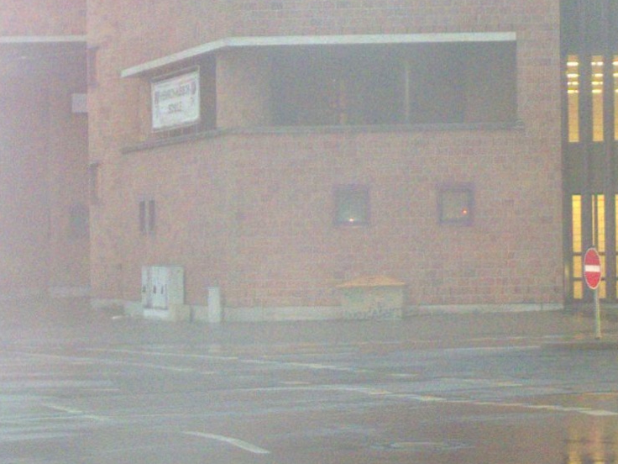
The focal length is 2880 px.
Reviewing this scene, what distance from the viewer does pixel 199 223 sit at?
72.4 m

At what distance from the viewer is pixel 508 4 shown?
66610mm

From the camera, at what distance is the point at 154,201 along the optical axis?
77.2 meters

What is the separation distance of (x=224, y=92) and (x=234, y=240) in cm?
390

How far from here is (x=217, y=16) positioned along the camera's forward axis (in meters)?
70.3

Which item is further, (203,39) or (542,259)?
(203,39)

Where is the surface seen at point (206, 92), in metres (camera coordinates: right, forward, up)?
(-2.55, 71.98, 3.44)

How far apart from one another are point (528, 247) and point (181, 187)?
11701mm

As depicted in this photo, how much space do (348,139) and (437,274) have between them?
373cm

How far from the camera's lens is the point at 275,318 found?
66.8m

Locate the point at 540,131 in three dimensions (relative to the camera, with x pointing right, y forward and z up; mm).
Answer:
(5341, 66562, 2292)

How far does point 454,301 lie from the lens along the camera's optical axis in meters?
66.7

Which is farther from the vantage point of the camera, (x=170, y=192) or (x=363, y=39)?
(x=170, y=192)

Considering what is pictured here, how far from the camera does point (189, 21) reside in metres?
73.3

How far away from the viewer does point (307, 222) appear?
66.8 metres

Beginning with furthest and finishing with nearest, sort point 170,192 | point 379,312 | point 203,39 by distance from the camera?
point 170,192 → point 203,39 → point 379,312

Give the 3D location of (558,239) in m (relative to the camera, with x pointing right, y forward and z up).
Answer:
(5.77, 66.54, -0.19)

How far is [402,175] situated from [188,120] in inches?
356

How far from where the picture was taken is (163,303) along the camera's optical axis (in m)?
76.7

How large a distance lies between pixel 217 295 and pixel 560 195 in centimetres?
925

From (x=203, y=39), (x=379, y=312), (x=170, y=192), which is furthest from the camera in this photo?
(x=170, y=192)

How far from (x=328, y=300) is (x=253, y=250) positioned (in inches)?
82.6
